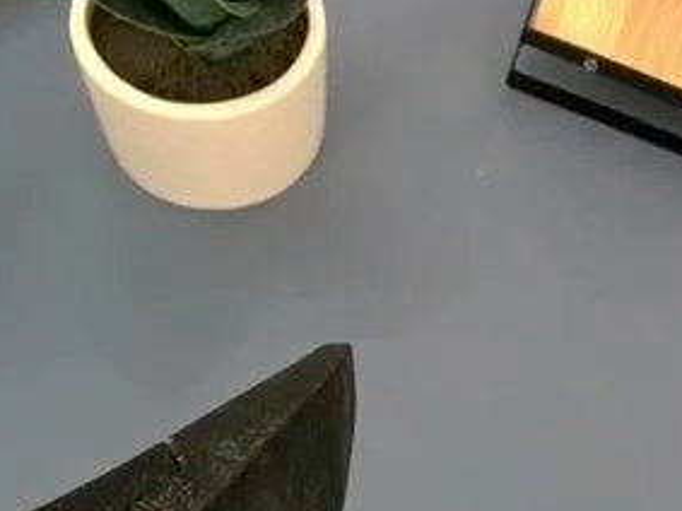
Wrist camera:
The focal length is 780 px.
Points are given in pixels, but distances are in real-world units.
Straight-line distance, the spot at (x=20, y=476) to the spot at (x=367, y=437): 4.9 inches.
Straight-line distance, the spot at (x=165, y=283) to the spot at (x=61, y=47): 5.0 inches.
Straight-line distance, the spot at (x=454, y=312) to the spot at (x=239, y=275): 3.6 inches.
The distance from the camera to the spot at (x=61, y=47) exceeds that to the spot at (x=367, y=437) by 2.6 inches.
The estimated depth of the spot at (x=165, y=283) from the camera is 13.3 inches.
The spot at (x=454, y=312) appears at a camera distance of 13.3 inches.
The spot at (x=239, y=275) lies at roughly 13.4 inches from the camera.
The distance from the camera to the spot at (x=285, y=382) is 3.7 inches.
